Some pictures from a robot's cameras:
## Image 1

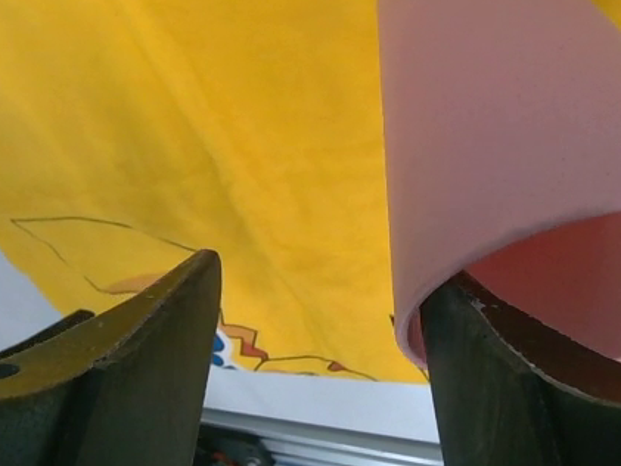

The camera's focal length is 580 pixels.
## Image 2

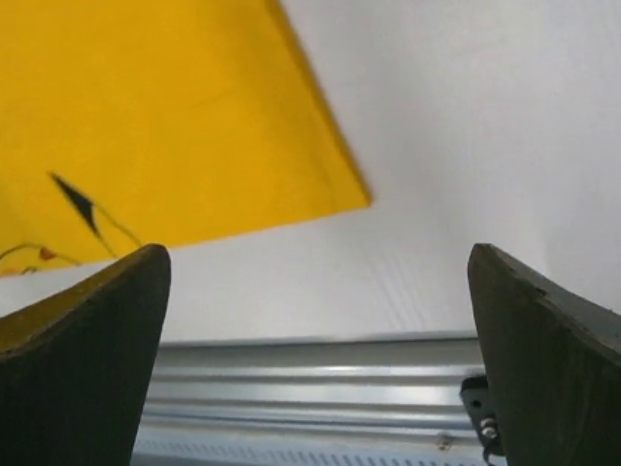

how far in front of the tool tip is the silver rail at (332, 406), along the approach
approximately 6.7 cm
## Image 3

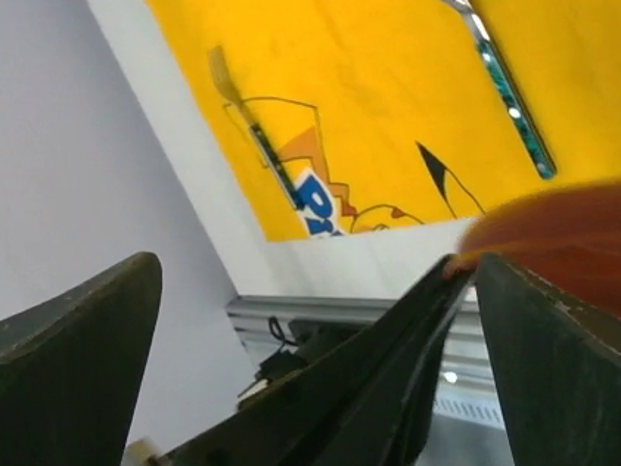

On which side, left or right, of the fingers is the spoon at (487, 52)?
right
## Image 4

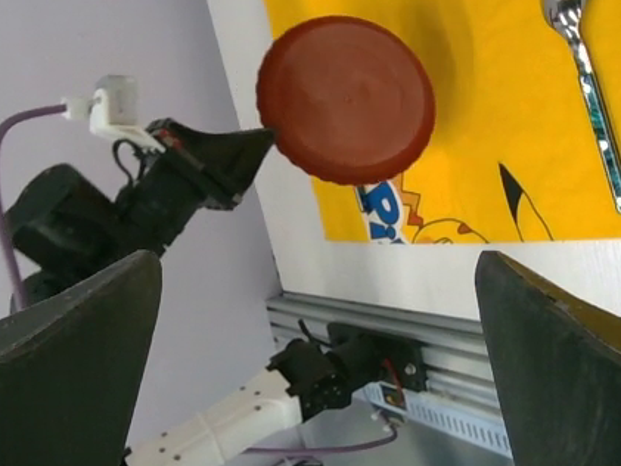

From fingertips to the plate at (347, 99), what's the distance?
approximately 40.9 cm
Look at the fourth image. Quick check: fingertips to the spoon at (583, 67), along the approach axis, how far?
approximately 27.0 cm
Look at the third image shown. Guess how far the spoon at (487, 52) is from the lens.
approximately 42.0 cm
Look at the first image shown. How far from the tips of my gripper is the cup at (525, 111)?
approximately 6.2 cm
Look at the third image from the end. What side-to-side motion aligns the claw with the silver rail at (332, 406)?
right by 0.5 cm
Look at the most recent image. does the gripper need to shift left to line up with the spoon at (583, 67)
no
